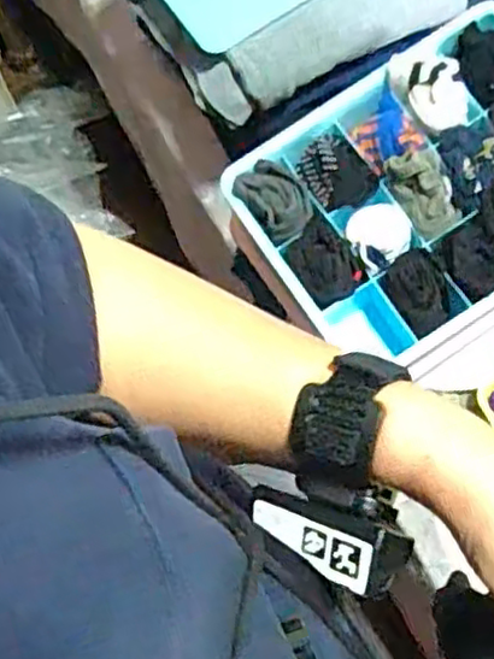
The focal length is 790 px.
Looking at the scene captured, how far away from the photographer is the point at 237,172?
0.748 meters

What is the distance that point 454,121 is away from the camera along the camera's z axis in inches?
28.78

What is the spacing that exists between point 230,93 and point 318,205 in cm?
22.3

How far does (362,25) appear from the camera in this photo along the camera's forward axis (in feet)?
2.855

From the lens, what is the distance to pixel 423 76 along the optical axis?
0.725 metres

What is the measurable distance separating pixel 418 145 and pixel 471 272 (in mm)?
123

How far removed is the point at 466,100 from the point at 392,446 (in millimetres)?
525

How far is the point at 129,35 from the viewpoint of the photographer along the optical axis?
3.816 ft

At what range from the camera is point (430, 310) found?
68.7 cm

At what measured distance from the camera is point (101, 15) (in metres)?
1.168

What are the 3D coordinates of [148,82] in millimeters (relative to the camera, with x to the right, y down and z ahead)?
(-129, -336, 1202)

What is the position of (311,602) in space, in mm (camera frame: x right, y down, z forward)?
(31, 131, 360)

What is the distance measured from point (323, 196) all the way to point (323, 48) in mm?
202

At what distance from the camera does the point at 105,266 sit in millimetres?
358

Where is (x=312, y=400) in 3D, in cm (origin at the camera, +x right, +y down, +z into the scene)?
(2.6, 2.9, 30.6)

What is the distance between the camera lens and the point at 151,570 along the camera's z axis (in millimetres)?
232
